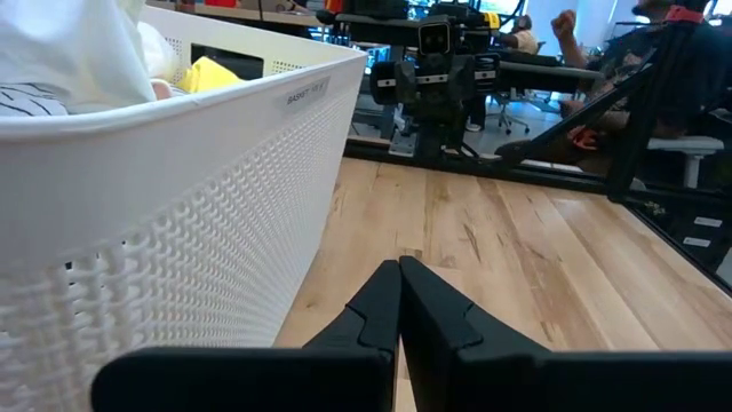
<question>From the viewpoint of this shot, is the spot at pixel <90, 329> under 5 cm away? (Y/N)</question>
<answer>N</answer>
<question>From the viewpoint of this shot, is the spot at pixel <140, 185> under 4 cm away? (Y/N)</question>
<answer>N</answer>
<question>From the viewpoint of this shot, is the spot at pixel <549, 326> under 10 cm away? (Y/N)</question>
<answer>N</answer>
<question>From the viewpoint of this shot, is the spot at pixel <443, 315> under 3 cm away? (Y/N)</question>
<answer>N</answer>
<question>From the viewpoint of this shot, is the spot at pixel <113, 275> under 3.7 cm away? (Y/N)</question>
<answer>N</answer>
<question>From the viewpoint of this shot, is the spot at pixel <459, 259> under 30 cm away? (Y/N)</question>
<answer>N</answer>
